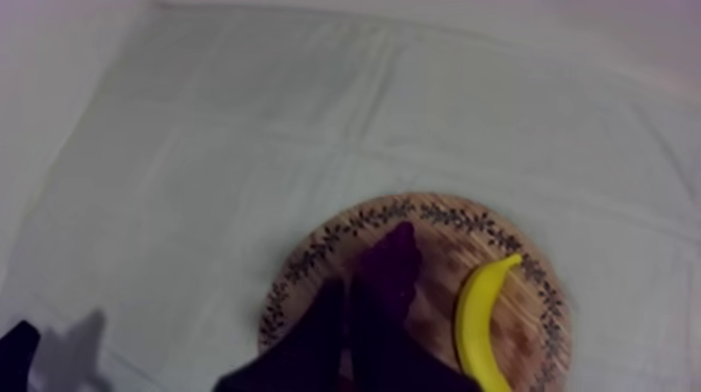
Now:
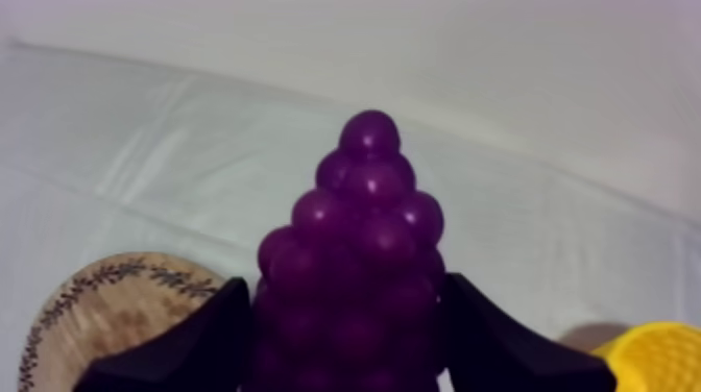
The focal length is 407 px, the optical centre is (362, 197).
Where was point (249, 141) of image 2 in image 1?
[487, 84]
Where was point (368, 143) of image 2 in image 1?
moved
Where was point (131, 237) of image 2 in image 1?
[384, 179]
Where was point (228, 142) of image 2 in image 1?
[467, 84]
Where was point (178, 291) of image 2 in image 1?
[452, 228]
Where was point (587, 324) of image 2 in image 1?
out of view
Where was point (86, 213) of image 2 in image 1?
[317, 158]
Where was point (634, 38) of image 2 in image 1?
out of view
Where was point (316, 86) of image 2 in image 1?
[535, 35]
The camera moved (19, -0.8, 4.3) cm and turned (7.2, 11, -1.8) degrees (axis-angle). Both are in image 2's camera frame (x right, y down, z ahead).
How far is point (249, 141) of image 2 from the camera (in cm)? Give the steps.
Same point in image 1: (487, 84)
Lens distortion: too large to triangulate
Depth by eye ≈ 44.7 cm
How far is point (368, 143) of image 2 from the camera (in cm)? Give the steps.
Same point in image 1: it moved, so can't triangulate
Depth by eye ≈ 11.6 cm
